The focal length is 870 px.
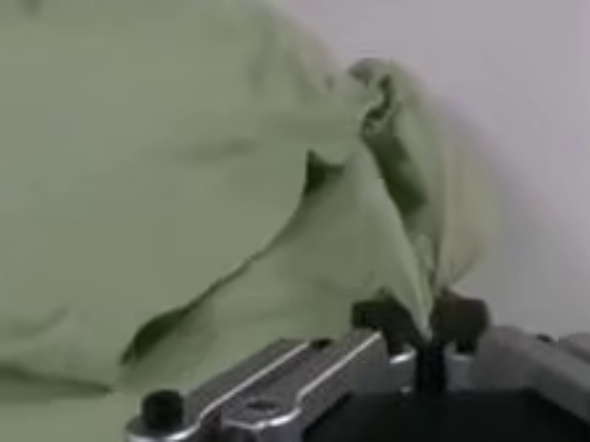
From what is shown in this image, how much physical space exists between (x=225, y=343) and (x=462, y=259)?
0.09 m

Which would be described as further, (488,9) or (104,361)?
(488,9)

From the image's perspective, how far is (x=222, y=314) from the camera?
288mm

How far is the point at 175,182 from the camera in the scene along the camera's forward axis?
1.090ft

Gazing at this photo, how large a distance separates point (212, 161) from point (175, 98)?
0.183ft

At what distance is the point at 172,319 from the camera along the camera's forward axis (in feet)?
0.93

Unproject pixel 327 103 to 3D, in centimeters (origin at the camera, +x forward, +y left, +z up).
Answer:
(36.6, -1.5, 5.0)

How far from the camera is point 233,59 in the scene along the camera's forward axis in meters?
0.41

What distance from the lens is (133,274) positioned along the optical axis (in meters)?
0.29

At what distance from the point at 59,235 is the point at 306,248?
0.277 ft

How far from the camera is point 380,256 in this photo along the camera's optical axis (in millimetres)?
289

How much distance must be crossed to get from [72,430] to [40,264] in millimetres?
67

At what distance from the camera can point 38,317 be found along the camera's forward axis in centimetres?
27.0

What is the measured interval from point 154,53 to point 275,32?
5.9cm

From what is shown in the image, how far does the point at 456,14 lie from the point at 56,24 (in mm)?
213

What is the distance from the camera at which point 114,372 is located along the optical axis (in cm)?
27.6

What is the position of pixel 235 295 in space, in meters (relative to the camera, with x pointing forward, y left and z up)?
(0.287, 0.018, -0.023)

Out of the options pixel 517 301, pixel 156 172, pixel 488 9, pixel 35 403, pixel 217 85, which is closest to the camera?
pixel 35 403

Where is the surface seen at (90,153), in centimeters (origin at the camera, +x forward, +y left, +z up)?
(35.1, 7.9, 2.7)

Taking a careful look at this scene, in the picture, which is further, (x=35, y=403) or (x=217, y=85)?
(x=217, y=85)

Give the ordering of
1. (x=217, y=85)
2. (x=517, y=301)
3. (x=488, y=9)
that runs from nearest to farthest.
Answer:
(x=517, y=301)
(x=217, y=85)
(x=488, y=9)

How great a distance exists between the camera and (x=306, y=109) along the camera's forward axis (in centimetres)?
36.6
